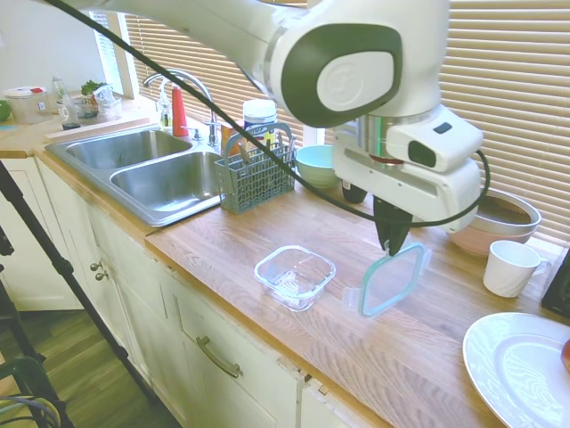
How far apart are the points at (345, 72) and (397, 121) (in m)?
0.09
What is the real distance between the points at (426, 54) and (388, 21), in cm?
4.9
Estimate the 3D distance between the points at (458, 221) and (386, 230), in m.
0.13
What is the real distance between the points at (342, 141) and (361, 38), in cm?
18.9
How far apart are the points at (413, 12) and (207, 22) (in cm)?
18.8
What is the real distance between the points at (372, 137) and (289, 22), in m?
0.14
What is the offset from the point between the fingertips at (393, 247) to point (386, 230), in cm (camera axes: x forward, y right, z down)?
-2.4, -1.6, -2.5
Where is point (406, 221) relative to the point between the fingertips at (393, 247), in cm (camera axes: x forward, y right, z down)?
-4.8, 0.3, -3.8
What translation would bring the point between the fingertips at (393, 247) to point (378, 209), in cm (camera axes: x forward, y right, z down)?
-3.2, -2.9, -5.4
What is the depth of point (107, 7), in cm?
26.7
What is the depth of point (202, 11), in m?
0.33
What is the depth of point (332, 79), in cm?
28.5
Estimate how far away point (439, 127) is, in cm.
34.6
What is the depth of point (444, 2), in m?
0.30
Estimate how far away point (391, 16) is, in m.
0.29
